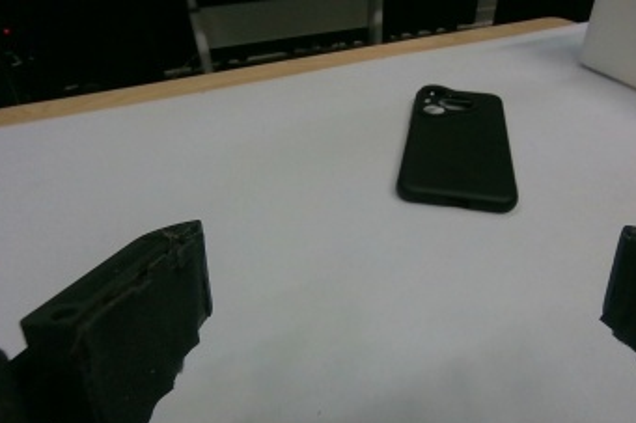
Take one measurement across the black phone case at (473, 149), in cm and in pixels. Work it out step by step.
Actual span ≈ 7.3 cm
Endpoints: (408, 142), (510, 154)
Apparent span = √((510 − 408)² + (154 − 142)²) = 103 px
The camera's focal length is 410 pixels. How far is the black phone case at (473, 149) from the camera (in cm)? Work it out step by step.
Depth = focal length × actual span / apparent span = 410 × 7.3 / 103 = 29.1 cm
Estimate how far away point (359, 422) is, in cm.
15.8
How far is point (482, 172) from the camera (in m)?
0.272
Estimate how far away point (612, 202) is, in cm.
26.6
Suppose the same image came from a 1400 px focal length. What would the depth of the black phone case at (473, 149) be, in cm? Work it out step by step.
Depth = focal length × actual span / apparent span = 1400 × 7.3 / 103 = 99.2 cm
